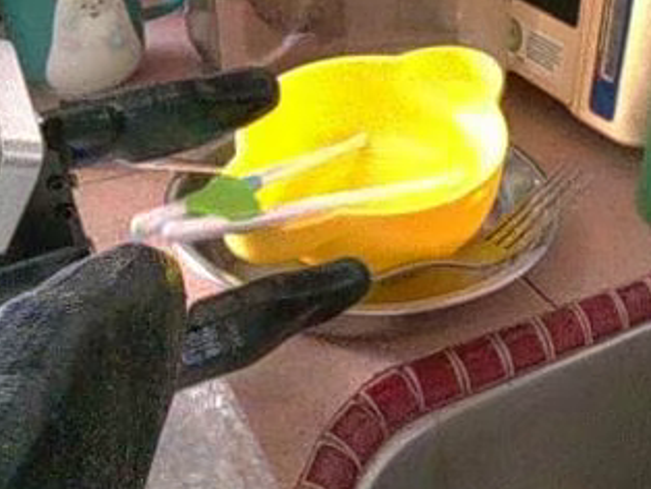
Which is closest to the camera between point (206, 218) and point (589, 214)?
Point (206, 218).

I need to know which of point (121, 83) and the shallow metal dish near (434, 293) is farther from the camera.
Point (121, 83).

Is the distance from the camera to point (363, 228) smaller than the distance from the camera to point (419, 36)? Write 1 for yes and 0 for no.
1

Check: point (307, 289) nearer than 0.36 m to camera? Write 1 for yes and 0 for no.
1

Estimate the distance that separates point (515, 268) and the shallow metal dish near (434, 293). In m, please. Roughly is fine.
0.03 m.

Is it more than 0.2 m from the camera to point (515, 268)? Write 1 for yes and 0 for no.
1

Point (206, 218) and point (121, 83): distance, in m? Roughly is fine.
0.27 m.

